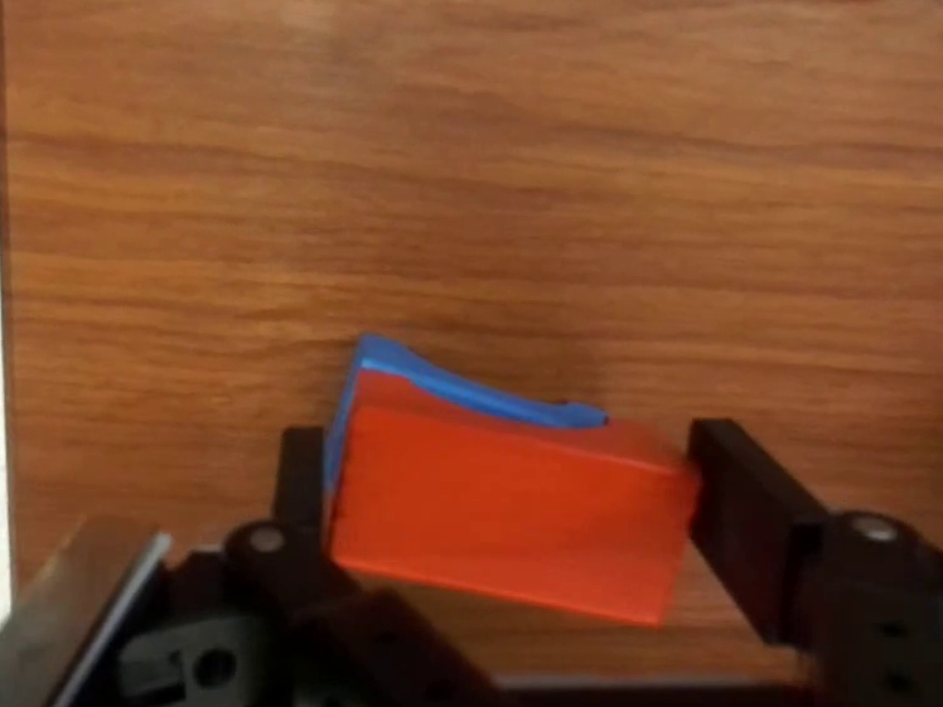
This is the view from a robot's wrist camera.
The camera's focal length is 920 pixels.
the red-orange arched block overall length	2.4in
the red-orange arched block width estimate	1.2in
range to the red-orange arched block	6.3in
